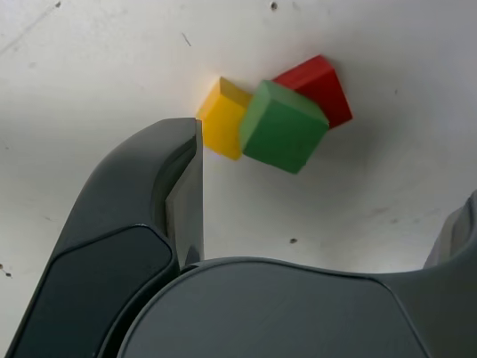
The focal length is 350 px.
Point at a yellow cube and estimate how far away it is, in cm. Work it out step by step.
Pixel: (222, 118)
Edges: (215, 152), (229, 81)
Size in the image = sqrt((229 - 215)**2 + (152 - 81)**2) = 72 px
Actual size ~ 5.6 cm
Depth = focal length * actual size / size in the image = 350 * 5.6 / 72 = 27.2 cm
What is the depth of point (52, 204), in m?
0.346
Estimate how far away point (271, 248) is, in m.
0.353
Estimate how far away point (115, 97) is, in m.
0.283
